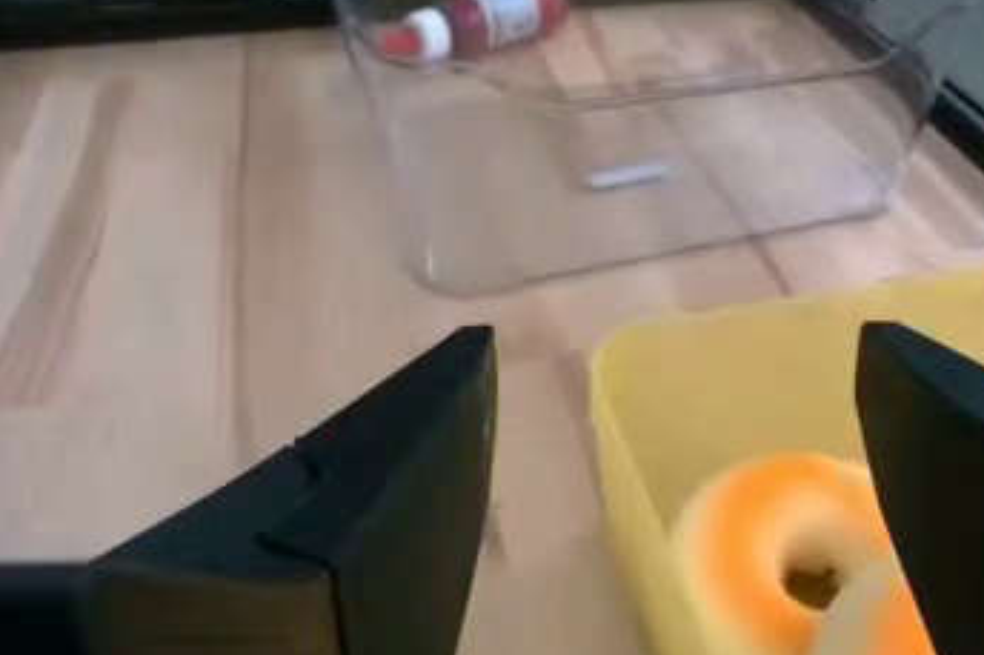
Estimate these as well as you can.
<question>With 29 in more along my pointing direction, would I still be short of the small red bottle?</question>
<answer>No</answer>
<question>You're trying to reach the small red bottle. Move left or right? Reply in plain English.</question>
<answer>Easy: left.</answer>
